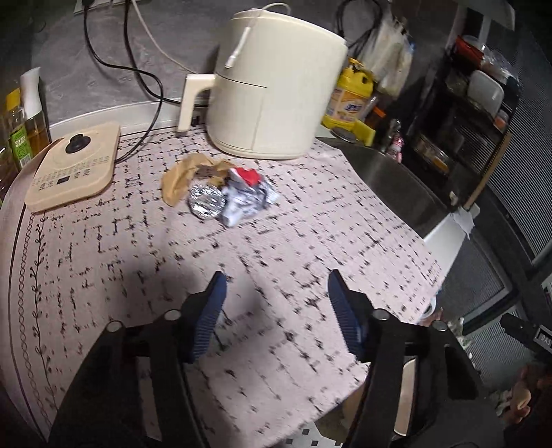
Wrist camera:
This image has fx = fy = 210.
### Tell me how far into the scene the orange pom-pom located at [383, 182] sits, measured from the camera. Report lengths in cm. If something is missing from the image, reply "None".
None

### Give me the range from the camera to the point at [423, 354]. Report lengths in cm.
around 5.2 centimetres

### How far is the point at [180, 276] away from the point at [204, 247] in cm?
around 4.4 centimetres

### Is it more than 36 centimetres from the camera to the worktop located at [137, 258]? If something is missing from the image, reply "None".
no

